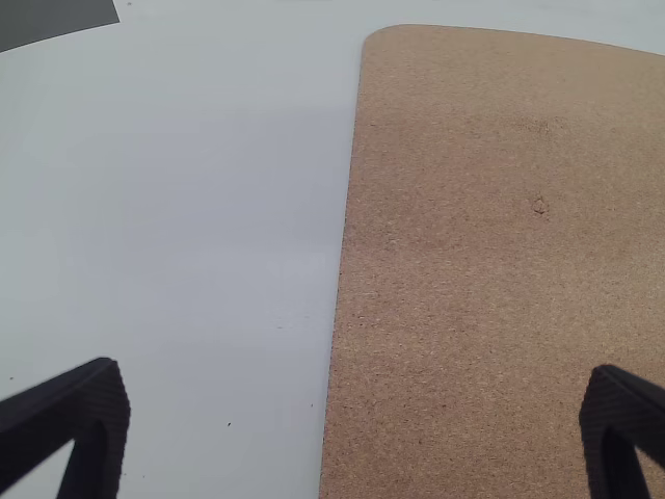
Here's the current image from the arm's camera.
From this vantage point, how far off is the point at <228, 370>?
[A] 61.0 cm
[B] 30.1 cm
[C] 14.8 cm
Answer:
B
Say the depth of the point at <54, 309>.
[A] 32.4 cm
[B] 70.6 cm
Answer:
A
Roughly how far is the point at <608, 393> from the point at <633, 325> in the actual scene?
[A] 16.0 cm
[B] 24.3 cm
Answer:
B
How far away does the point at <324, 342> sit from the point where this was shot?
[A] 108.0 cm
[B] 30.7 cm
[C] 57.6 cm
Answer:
B
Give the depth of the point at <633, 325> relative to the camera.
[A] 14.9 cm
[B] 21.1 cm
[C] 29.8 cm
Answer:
C
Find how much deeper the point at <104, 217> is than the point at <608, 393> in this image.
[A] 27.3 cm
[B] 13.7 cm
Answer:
A
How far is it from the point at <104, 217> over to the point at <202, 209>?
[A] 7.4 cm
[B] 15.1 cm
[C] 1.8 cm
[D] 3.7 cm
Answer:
A
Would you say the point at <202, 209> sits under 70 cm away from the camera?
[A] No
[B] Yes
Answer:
B
